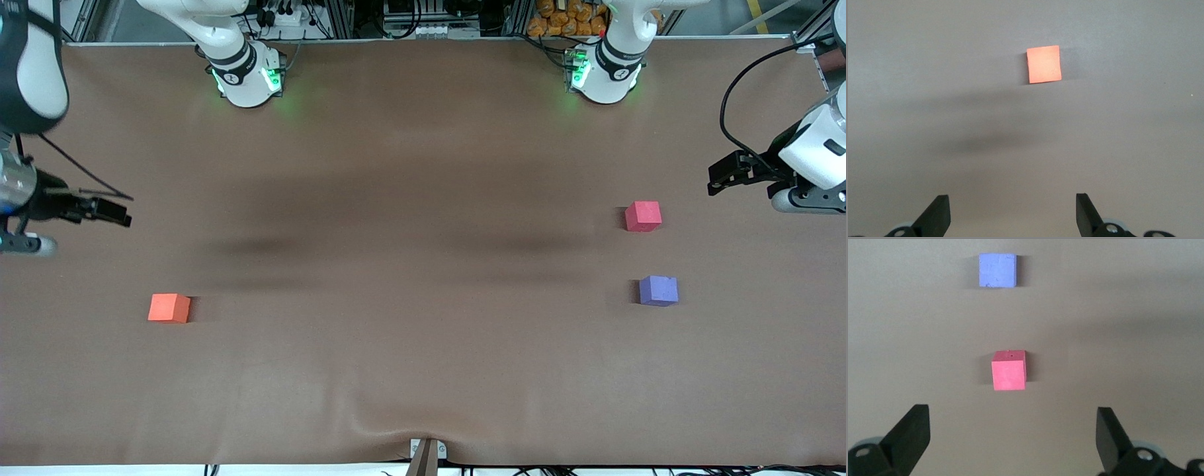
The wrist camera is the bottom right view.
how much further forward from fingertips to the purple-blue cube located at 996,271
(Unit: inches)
13.6 in

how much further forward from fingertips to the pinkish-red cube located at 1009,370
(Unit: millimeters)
364 mm

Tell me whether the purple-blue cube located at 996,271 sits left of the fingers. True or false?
True

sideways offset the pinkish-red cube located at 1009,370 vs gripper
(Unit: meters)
0.031 m left

